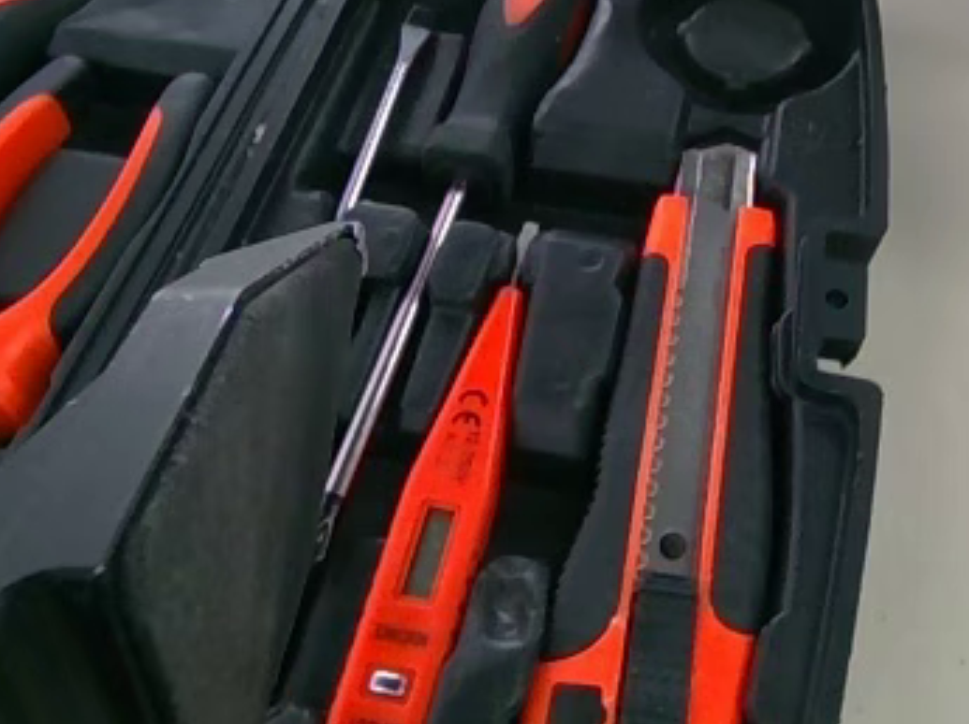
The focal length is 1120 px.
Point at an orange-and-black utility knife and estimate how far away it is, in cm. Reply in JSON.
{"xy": [636, 700], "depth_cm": 18.8}
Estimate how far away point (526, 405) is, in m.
0.22
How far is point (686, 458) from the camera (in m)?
0.21
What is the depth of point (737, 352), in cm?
23.0
